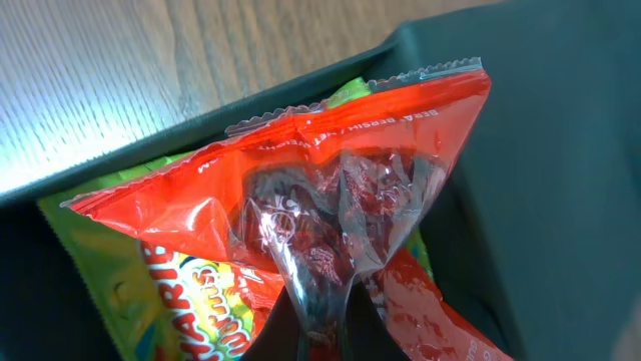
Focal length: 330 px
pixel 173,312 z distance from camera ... 7.0 inches
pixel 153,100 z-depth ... 7.3 inches
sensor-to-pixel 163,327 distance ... 6.9 inches
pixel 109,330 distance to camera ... 6.4 inches
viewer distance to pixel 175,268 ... 6.7 inches
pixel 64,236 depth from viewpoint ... 6.1 inches
